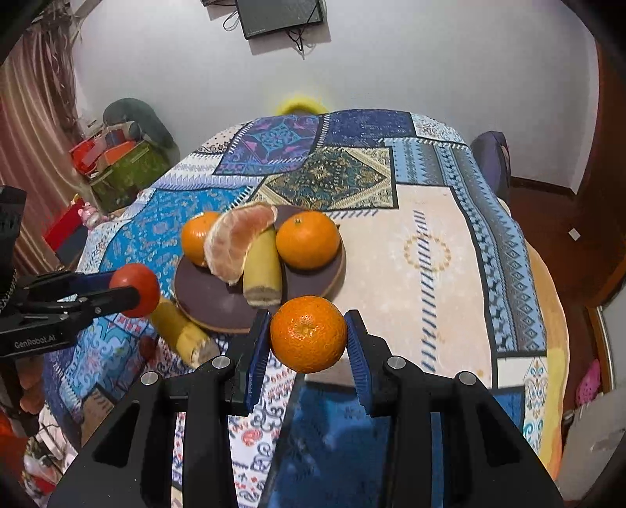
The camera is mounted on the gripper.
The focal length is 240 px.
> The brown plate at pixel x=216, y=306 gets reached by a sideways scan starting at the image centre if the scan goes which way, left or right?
left
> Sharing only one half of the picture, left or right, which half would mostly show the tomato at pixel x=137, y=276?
left
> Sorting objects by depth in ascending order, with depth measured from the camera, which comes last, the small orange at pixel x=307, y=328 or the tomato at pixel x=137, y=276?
the tomato
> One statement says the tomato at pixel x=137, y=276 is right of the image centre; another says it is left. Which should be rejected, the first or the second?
the first
